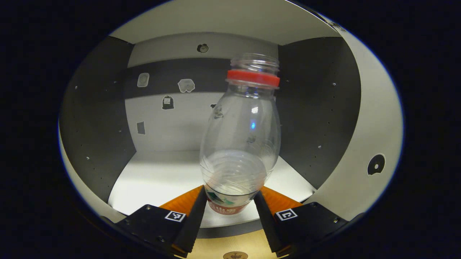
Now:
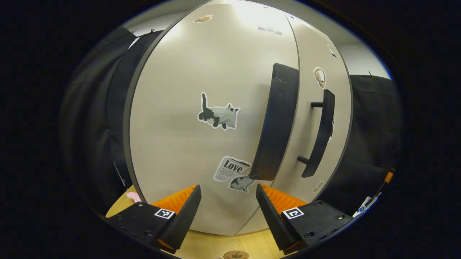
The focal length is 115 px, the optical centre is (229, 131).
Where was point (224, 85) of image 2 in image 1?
out of view
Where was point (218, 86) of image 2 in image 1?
out of view
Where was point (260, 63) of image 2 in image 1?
out of view
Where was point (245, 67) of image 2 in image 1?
out of view
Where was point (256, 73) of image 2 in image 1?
out of view
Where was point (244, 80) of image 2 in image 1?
out of view
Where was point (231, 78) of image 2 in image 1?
out of view
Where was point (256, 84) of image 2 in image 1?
out of view
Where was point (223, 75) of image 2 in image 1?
out of view
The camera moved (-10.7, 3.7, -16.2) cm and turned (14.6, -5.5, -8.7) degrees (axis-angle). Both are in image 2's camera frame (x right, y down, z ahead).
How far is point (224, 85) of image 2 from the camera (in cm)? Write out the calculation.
Same point in image 1: out of view, so can't triangulate
Estimated depth ≈ 13.9 cm
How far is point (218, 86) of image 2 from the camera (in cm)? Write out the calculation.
Same point in image 1: out of view, so can't triangulate
Estimated depth ≈ 13.8 cm
